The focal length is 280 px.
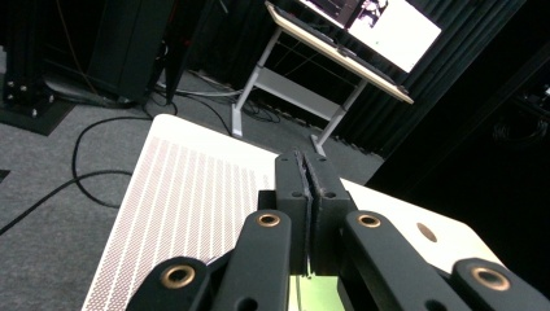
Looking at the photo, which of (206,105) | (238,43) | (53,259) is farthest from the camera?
(238,43)

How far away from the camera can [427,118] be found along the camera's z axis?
1527 mm

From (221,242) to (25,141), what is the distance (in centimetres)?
112.2

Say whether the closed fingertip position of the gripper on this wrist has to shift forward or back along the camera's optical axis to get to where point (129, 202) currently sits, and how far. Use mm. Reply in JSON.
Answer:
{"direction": "forward", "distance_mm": 163}

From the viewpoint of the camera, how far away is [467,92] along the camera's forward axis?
1455mm

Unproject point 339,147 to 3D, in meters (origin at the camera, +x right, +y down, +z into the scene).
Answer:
(0.606, -0.073, 2.601)

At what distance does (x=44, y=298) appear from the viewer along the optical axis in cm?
70.7

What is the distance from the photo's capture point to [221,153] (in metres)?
0.420

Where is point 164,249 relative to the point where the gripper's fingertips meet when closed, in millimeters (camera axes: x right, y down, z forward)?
(-111, 80, 145)

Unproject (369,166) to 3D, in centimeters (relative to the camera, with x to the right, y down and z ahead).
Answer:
(88.9, 10.8, 261.5)

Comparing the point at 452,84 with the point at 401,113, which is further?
the point at 401,113

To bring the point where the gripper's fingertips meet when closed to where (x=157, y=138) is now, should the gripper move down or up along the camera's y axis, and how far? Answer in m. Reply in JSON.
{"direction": "up", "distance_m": 0.029}

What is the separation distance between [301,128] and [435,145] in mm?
1123

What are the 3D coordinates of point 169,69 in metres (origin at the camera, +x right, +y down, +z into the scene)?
(-0.593, -0.487, 1.590)

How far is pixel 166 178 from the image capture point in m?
0.326

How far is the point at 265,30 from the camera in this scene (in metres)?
2.035

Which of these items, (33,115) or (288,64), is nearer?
(33,115)

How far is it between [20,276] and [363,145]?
2.586 metres

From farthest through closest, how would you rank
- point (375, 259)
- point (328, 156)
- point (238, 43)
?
point (328, 156), point (238, 43), point (375, 259)

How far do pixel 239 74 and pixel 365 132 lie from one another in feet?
4.244

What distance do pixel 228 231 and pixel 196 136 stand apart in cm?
17.0

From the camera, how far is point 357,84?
6.711 feet

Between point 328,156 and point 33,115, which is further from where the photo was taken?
point 328,156

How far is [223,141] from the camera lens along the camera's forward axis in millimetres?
448

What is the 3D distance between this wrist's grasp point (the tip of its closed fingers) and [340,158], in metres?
2.366

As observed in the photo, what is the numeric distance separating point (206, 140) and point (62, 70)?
49.36 inches

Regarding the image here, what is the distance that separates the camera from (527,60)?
4.518 ft
